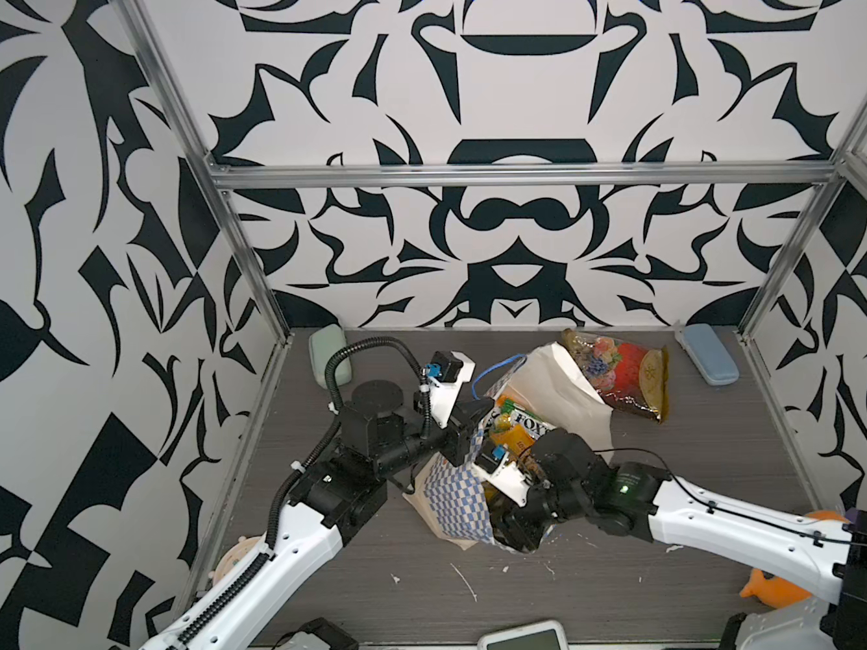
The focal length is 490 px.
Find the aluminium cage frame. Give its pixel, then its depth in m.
(830, 173), 0.938 m
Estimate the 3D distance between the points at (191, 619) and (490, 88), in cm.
86.7
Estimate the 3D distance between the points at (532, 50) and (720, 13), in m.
0.296
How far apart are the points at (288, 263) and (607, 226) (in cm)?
72.4
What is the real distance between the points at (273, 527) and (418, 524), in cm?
38.0
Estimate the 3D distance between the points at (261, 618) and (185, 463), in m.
0.582
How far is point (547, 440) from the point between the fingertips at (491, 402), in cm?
12.4
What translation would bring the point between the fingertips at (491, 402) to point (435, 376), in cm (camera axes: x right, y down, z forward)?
-6.6, -3.6, -11.4
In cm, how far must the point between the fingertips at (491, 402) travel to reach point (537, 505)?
15.6
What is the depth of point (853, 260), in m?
0.920
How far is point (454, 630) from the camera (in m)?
0.805
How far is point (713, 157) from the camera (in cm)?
95.1
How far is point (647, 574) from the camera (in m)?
0.857
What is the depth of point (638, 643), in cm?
79.3
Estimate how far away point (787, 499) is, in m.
0.976
